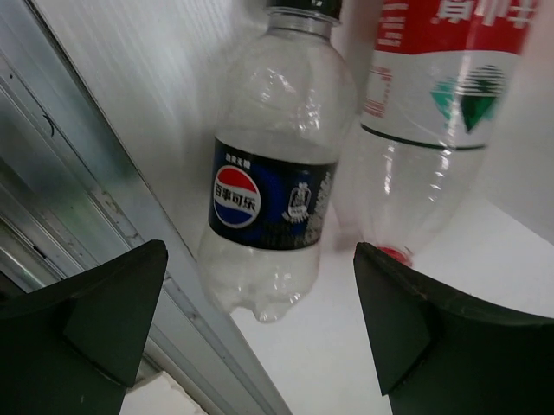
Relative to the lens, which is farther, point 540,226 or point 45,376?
point 540,226

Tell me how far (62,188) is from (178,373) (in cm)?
16.1

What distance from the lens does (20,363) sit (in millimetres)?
65

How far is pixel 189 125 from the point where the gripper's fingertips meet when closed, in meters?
0.07

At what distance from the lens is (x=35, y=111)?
0.472 feet

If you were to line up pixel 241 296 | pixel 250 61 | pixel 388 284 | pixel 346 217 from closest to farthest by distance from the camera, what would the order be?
pixel 388 284 < pixel 250 61 < pixel 241 296 < pixel 346 217

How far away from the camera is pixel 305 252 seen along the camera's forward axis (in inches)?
6.16

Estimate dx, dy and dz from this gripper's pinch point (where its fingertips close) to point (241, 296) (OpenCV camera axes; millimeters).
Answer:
(-8, 24, 11)

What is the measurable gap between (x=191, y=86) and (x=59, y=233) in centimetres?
10.0

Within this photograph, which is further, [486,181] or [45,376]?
[486,181]

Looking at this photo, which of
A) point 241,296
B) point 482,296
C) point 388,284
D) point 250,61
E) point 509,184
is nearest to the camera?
point 388,284

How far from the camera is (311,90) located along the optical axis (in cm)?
13.2

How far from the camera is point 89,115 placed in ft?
0.49

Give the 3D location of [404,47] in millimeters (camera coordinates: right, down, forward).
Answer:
(56, -68, 141)

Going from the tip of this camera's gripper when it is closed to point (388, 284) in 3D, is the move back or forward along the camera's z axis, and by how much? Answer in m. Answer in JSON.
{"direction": "back", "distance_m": 0.044}

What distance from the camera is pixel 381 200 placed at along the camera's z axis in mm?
181

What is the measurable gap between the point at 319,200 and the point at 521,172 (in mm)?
108

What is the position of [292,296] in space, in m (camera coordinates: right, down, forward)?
(0.011, 0.042, 0.165)

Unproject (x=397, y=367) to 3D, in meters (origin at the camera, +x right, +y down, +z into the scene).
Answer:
(0.037, 0.045, 0.098)

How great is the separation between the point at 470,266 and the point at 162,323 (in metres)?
0.27

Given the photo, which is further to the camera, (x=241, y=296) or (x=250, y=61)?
(x=241, y=296)

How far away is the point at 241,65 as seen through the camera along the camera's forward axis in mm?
139

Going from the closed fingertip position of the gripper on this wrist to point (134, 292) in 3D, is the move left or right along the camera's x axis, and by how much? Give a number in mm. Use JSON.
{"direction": "left", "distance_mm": 42}

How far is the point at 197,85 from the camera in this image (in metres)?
0.16

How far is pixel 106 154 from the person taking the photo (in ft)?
0.53

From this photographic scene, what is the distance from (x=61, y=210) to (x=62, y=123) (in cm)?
4.4

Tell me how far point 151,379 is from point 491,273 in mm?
320
